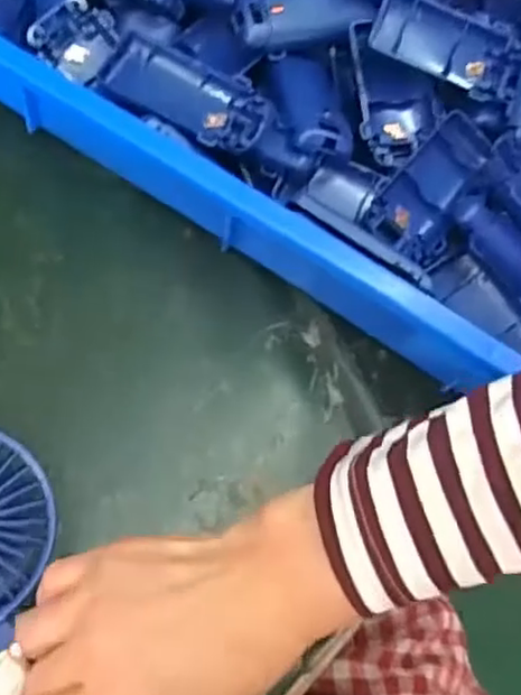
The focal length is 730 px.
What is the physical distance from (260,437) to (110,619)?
157mm

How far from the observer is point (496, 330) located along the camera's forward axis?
431 millimetres

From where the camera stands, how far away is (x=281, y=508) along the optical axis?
0.978 feet

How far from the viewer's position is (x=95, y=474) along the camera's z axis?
395 millimetres

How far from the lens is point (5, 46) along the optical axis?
0.392 metres

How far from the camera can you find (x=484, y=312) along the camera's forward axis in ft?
1.416

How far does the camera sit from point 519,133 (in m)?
0.433

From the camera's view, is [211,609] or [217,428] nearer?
[211,609]

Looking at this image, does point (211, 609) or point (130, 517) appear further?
point (130, 517)

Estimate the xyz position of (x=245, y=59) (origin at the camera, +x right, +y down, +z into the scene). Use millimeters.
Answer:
(-10, -182, 447)

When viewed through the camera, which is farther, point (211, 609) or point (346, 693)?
point (346, 693)

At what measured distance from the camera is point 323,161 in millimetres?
429

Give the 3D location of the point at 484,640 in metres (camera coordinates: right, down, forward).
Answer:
(0.337, 0.442, 1.191)

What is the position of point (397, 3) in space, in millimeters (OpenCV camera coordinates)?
(83, -210, 435)

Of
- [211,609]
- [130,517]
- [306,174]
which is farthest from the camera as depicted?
[306,174]

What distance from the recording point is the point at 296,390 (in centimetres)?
42.7

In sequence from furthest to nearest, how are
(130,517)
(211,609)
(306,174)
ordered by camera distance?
(306,174) > (130,517) > (211,609)

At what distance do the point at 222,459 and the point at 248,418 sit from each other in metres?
0.027

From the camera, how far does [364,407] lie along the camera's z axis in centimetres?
42.3

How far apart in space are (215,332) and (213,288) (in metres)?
0.028

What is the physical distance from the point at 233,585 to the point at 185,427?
13.9 cm

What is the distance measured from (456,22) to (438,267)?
0.498 feet

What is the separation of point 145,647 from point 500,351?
0.693 ft
